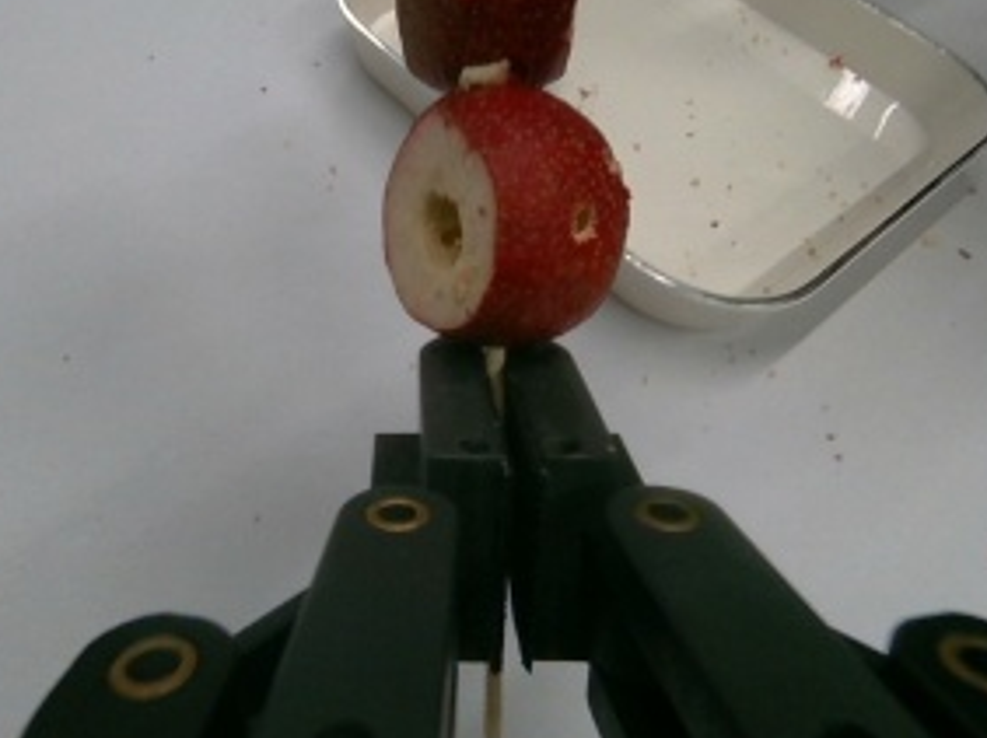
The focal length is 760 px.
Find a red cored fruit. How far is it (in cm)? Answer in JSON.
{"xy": [505, 194], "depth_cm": 7.1}
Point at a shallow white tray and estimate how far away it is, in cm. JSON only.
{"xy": [792, 120], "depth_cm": 22.1}
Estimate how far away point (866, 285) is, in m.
0.190
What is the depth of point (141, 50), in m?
0.205
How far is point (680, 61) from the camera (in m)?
0.230
